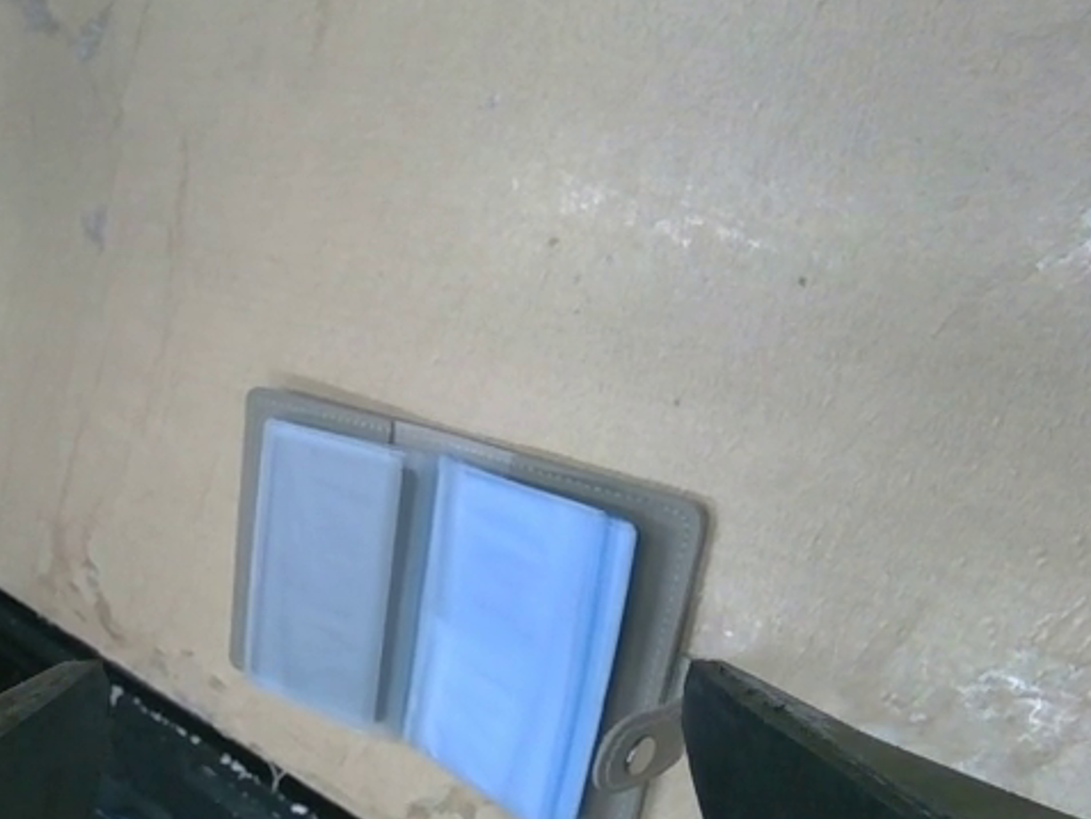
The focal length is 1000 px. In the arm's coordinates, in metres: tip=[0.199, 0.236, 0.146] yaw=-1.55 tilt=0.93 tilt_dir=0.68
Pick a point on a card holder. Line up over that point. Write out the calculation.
Card holder: pixel (467, 573)
Going straight down, the gripper lands at: (736, 570)
Gap right in the image ≈ -0.076 m
Gap up in the image ≈ -0.007 m
Image right, in the arm's axes = (cos(yaw), sin(yaw)) = (cos(-1.55), sin(-1.55)) = (0.021, -1.000)
Image up, in the arm's axes = (-sin(yaw), cos(yaw)) = (1.000, 0.021)
Move = gap right × image right + gap up × image up = -0.076 × (0.021, -1.000) + (-0.007) × (1.000, 0.021) = (-0.009, 0.076) m
New position = tip + move = (0.199, 0.236) + (-0.009, 0.076) = (0.190, 0.312) m
Length of the move = √((-0.009)² + 0.076²) = 0.077 m
Lined up before moving (within 0.02 m)? 0.077 ≥ 0.02, so no
